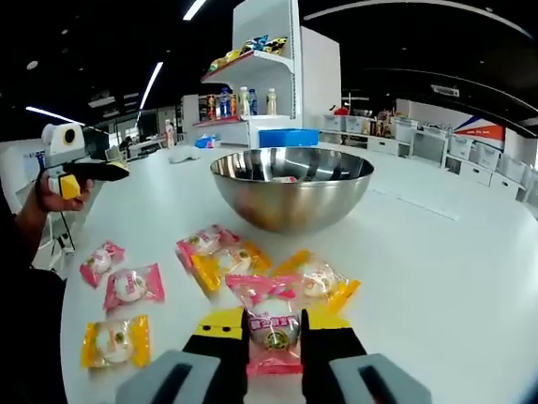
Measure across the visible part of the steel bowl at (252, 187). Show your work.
True size ≈ 14.8 cm
Edge pixels: (219, 190), (365, 190)
Size in pixels = 365 − 219 = 146 px
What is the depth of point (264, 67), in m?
0.969
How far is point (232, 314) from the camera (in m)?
0.090
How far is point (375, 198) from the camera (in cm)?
35.4
